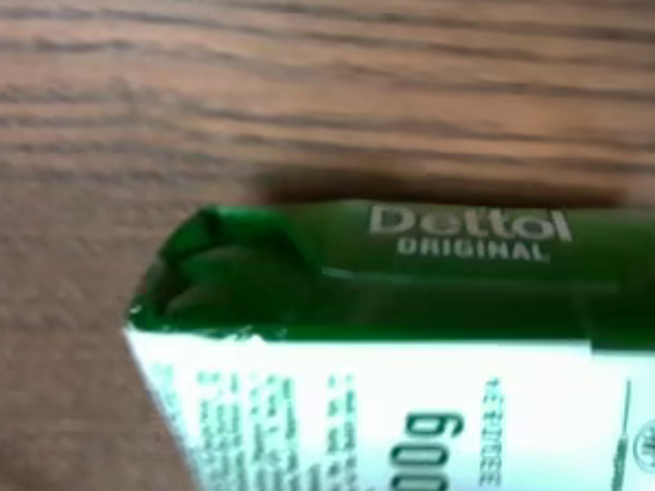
- nearer item, the soap pack near (428,443) vs the point at (23,244): the soap pack near (428,443)
- which nearer the point at (653,454) vs the point at (18,244): the point at (653,454)
- 3D dist the point at (325,73) to the soap pack near (428,443): 4cm
